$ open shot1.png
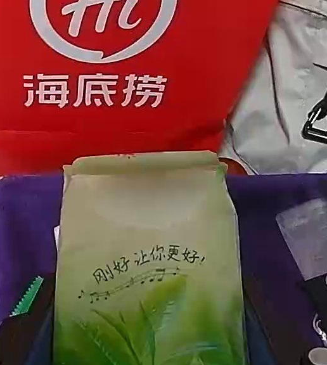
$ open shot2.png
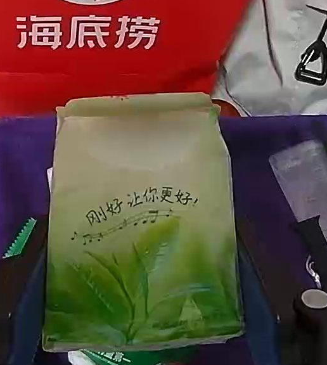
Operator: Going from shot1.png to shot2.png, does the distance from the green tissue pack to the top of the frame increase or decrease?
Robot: decrease
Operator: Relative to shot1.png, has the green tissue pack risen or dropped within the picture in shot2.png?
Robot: risen
